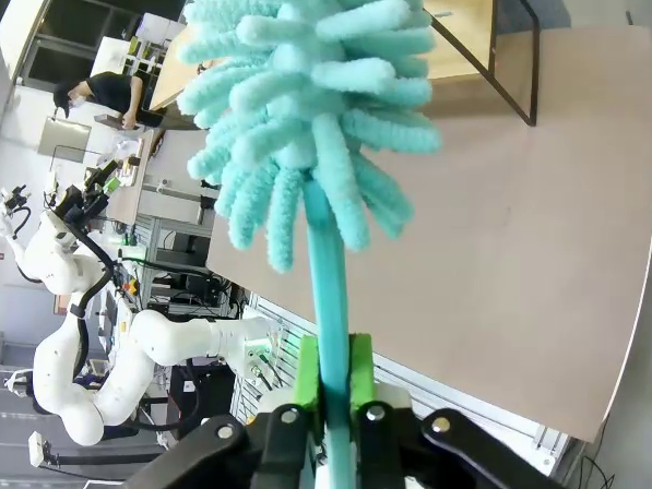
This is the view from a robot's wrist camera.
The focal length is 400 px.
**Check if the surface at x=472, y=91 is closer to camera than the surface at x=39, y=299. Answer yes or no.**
Yes

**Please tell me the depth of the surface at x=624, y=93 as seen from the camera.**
Around 0.410 metres

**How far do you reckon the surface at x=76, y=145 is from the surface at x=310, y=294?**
Around 6.197 metres

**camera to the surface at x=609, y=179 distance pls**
Around 0.426 metres

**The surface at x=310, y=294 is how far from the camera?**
Around 0.855 metres

